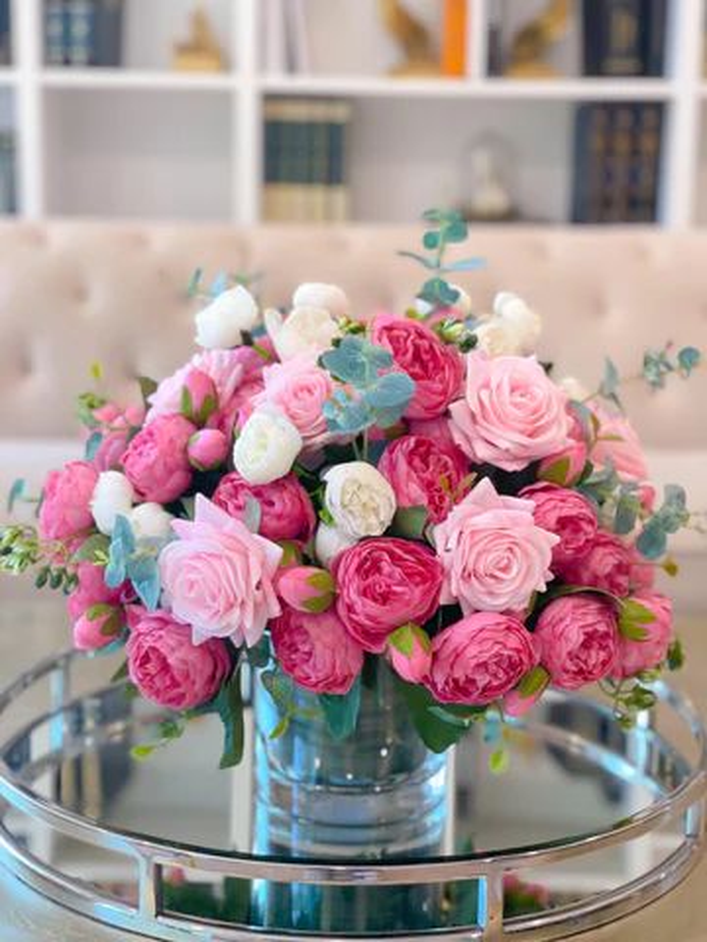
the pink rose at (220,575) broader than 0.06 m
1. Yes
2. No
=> 1
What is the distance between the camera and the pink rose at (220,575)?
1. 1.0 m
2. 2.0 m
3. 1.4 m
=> 3
